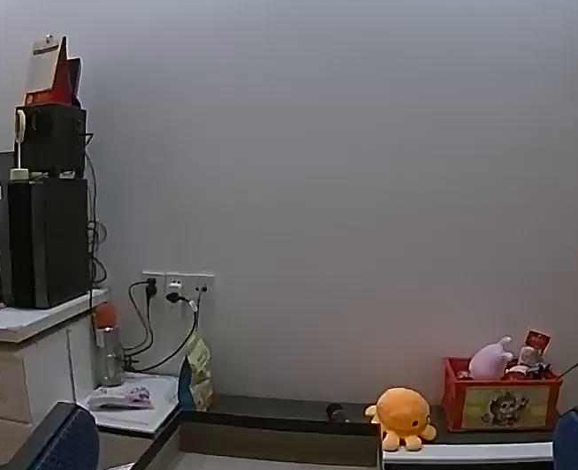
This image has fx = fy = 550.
Query: Give me the range from the camera to pixel (552,335). I need it in m. Leave out the unit.
Result: 1.56
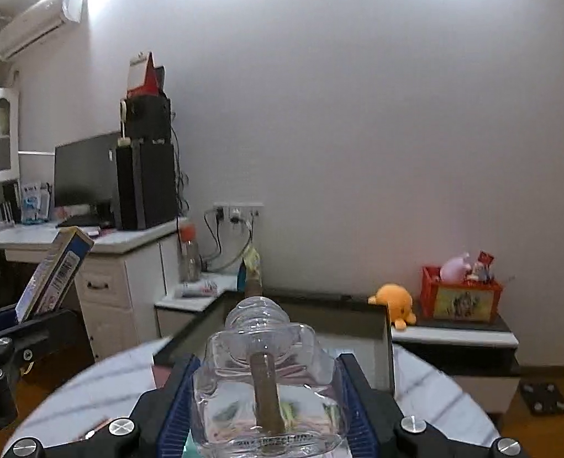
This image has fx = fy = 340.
Query: Give me the range from the camera to pixel (165,155). I need it in m. Leave out the unit.
Result: 1.44
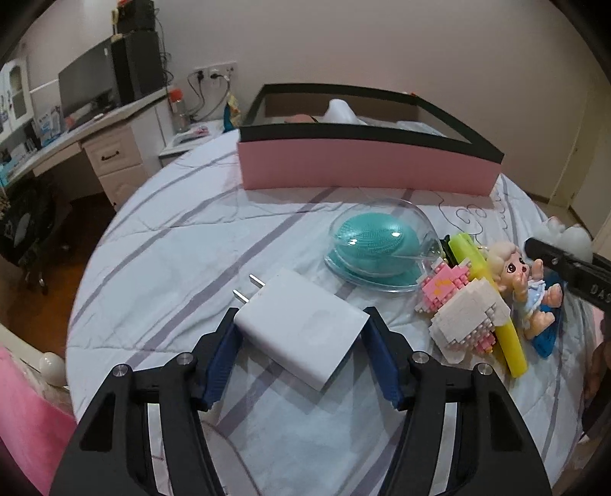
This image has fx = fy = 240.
Query: Give me the range from the camera to pixel (370,179). I need it in m. Leave out the unit.
Result: 0.20
